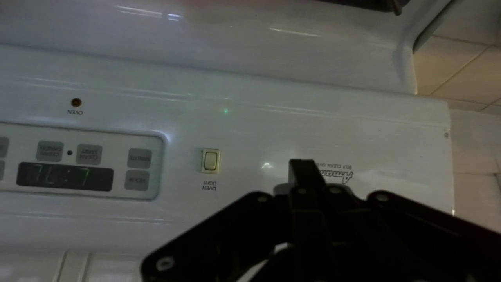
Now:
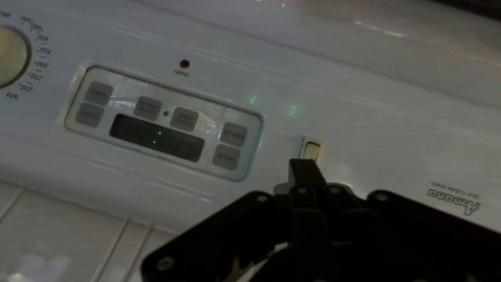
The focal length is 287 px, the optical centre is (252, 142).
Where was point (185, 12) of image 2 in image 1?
[74, 37]
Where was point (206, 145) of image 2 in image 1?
[116, 174]
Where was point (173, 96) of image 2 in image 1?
[72, 135]
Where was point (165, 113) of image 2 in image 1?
[68, 153]
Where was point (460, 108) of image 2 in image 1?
[330, 95]
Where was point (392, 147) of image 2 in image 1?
[279, 140]
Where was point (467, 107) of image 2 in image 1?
[336, 93]
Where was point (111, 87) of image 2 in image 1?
[7, 139]
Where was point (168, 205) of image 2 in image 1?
[91, 235]
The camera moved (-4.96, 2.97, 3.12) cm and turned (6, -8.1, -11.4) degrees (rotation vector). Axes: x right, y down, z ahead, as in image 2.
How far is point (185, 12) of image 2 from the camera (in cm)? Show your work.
Same point in image 1: (74, 37)
Lens distortion: small
Corrected for the turn = (74, 37) rotated by (-6, 8.1, 11.4) degrees = (149, 50)
Parallax in y = 50 - 12 = 38 px
Pixels from centre = 50 - 142 = -92 px
Depth = (focal length · move down - pixels from centre · move ahead) / parallax = (287 · 2.97 - (-92) · 3.12) / 38 = (852.39 - (-287.04)) / 38 = 1139.43 / 38 = 30.0 cm
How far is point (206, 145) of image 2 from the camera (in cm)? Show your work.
Same point in image 1: (116, 174)
Lens distortion: small
Corrected for the turn = (116, 174) rotated by (-6, 8.1, 11.4) degrees = (155, 179)
Parallax in x = 155 - 206 = -51 px
Pixels from centre = 155 - 252 = -97 px
Depth = (focal length · move right - pixels from centre · move ahead) / parallax = (287 · (-4.96) - (-97) · 3.12) / (-51) = (-1423.52 - (-302.64)) / (-51) = -1120.88 / (-51) = 22.0 cm
